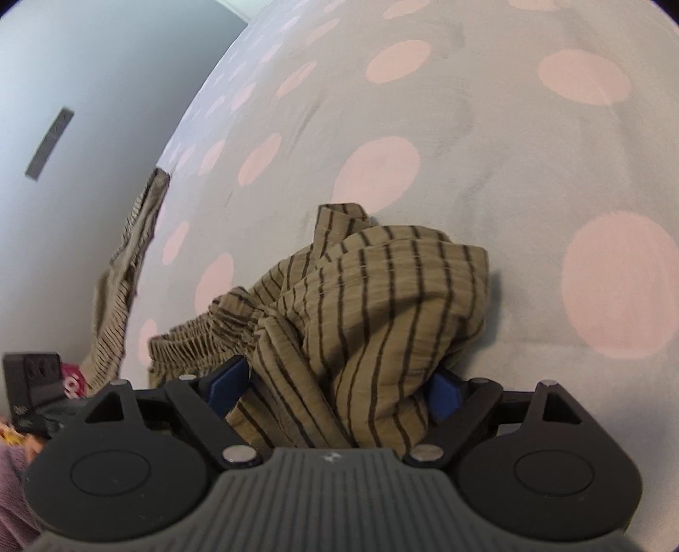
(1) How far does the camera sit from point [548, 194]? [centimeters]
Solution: It's 13.1 centimeters away.
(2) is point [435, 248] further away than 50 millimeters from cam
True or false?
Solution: true
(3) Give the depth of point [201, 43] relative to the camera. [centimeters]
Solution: Point [201, 43] sits about 160.5 centimeters away.
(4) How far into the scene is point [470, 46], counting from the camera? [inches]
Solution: Looks like 7.6 inches.
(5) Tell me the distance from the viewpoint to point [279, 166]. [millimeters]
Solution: Point [279, 166] sits about 299 millimeters away.
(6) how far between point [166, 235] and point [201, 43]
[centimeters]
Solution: My estimate is 210.0 centimeters.
